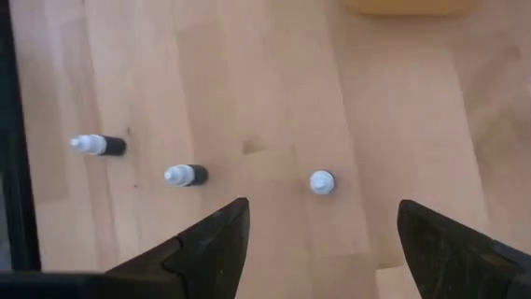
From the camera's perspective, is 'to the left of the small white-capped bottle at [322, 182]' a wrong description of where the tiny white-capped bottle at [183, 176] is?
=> no
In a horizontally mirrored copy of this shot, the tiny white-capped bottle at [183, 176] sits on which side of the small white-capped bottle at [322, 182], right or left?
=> right
